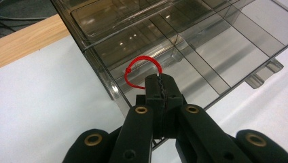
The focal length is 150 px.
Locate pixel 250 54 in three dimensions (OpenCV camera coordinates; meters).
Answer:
(0.165, -0.043, 0.227)

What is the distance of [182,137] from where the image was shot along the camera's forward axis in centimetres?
7.4

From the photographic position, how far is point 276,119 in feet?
0.598

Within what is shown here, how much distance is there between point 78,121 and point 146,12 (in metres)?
0.154

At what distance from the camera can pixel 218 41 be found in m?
0.240

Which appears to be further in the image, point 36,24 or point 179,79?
point 36,24

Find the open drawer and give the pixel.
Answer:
(104, 77)

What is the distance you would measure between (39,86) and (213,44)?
0.272 meters

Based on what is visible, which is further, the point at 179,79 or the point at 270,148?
the point at 179,79

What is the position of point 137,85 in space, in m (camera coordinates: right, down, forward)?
(-0.009, 0.005, 0.205)

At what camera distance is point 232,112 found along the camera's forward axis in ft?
0.617

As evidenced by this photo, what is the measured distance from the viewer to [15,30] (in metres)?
1.127

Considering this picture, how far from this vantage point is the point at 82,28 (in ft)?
0.391

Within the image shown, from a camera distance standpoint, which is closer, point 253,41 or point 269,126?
point 269,126

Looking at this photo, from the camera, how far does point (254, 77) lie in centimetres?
11.7

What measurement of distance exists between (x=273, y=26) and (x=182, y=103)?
0.284 m

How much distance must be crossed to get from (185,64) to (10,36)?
0.333 meters

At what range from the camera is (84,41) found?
0.111 m
